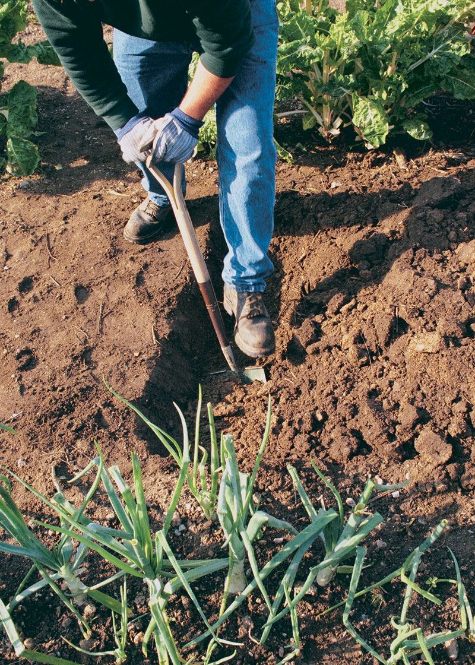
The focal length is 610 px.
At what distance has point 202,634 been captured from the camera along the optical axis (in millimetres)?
1780

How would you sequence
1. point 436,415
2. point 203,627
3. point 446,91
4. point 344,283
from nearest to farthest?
point 203,627, point 436,415, point 344,283, point 446,91

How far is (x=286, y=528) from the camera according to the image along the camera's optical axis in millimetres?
1804

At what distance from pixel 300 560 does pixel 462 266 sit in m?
1.67

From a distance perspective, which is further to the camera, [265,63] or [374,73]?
[374,73]

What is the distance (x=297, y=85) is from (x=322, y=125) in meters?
0.32

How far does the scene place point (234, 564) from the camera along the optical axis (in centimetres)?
179

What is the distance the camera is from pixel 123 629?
168 cm

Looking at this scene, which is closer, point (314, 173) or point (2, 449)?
point (2, 449)

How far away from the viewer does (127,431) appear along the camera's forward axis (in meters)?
2.43

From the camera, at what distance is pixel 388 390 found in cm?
251

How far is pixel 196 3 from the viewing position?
1.94 metres

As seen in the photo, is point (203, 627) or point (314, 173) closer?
point (203, 627)

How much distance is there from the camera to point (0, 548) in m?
1.62

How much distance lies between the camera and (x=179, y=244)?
3197mm

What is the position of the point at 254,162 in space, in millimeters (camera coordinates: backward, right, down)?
(-2574, 72, -719)

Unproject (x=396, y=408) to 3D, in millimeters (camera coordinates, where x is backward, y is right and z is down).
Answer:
(-2445, 642, 305)

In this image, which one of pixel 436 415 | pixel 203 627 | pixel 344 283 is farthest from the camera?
pixel 344 283

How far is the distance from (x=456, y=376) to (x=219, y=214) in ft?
4.32

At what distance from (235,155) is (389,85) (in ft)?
3.87

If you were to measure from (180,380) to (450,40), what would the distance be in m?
2.24

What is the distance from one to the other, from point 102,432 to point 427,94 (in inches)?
98.0

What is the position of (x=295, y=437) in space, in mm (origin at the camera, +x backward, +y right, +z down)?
(-2381, 229, 411)
